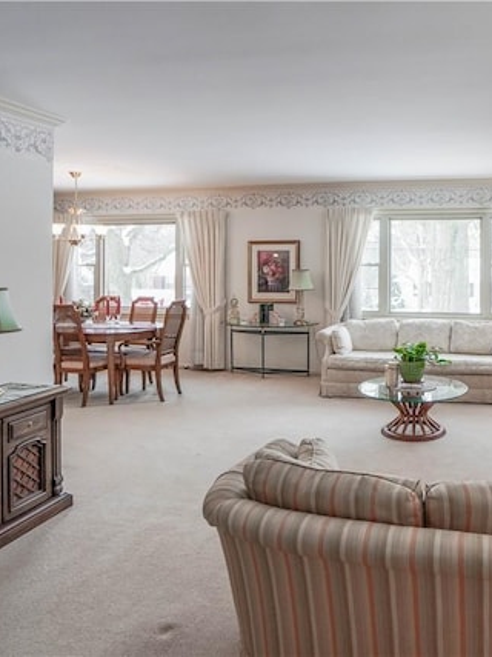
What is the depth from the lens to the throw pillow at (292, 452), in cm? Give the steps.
Opposite edges: (255, 451), (338, 467)
Physical span parallel to the image plane ≈ 28.5 cm
Span in the image = √((338 − 255)² + (467 − 451)²) = 85 px
Focal length ≈ 620 px
Distance from the camera = focal length × physical span / span in the image = 620 × 28.5 / 85 = 207.9 cm
